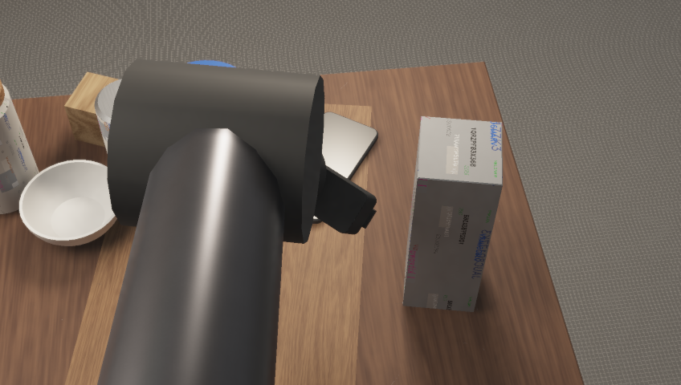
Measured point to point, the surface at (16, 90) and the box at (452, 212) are 73.7 inches apart.
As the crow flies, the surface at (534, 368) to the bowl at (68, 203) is 20.1 inches.
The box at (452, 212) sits 31.8 inches from the camera.
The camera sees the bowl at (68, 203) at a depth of 39.6 inches.
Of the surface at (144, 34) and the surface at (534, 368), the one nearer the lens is the surface at (534, 368).
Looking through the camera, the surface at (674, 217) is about 85.8 inches away.
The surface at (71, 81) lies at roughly 95.8 inches from the camera.
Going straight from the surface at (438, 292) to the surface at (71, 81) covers 69.2 inches.
